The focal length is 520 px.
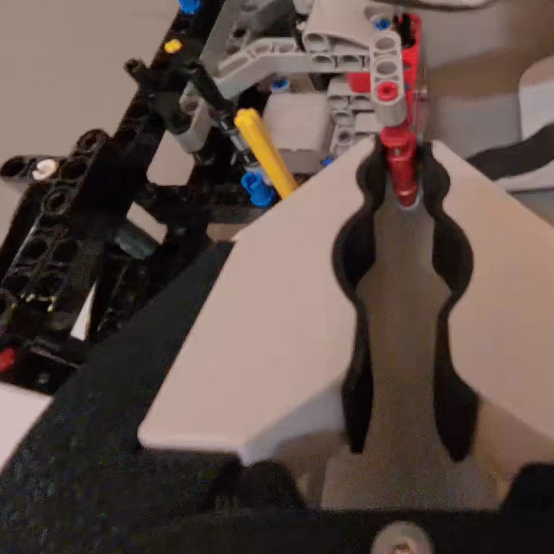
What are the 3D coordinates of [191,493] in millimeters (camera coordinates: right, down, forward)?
(-8, 23, 67)

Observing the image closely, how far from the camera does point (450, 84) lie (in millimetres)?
191

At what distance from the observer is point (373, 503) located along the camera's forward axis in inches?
6.42

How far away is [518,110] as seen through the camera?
184 mm

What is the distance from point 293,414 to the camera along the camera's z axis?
0.235 ft

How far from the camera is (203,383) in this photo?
79 mm

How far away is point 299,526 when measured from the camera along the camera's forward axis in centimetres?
5.7

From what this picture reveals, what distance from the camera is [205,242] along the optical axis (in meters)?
0.149

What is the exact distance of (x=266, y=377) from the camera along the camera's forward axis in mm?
77

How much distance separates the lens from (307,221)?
4.04 inches
